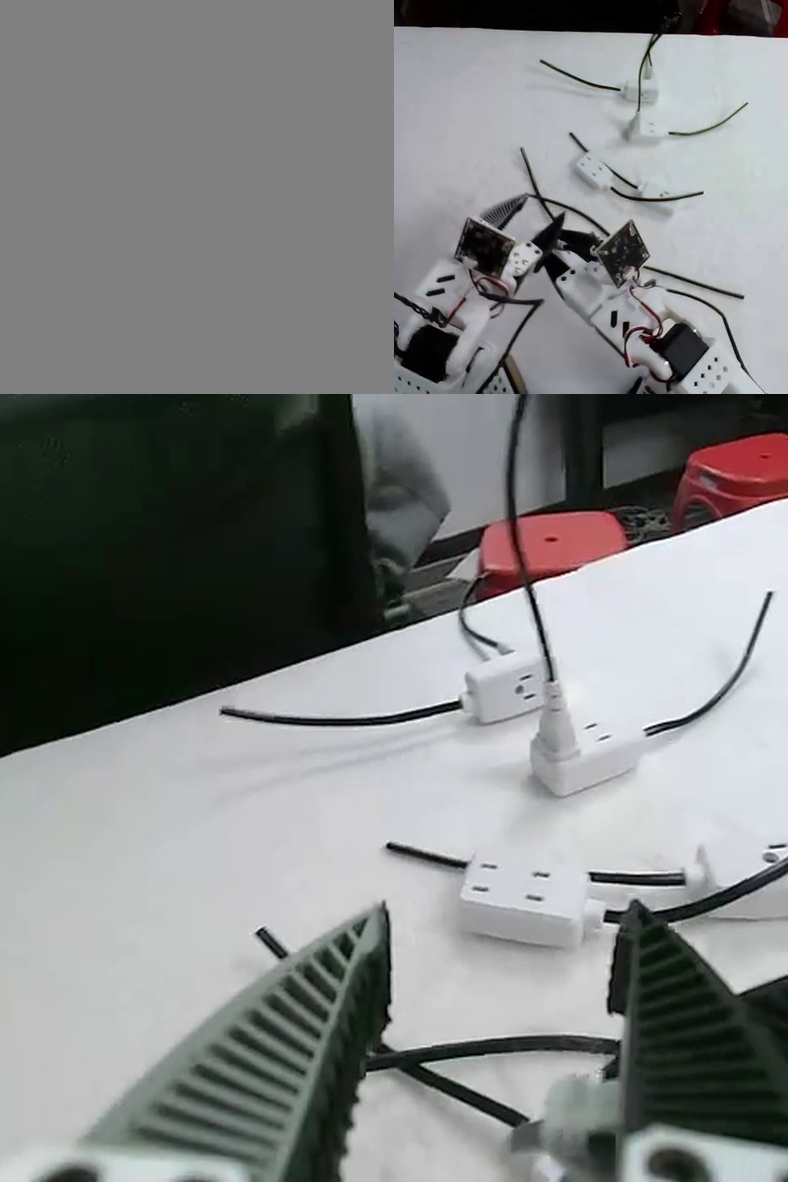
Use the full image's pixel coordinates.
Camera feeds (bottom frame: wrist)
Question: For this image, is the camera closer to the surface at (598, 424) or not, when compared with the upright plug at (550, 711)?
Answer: No.

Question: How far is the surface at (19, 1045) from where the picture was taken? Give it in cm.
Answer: About 29.7 centimeters.

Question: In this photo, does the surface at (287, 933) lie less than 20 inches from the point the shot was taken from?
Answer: Yes.

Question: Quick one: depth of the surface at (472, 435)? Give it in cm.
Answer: Roughly 213.6 centimeters.

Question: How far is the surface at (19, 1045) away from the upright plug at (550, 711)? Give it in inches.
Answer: It's about 10.2 inches.

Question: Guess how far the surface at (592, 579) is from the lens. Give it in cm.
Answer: Its depth is about 52.0 centimeters.

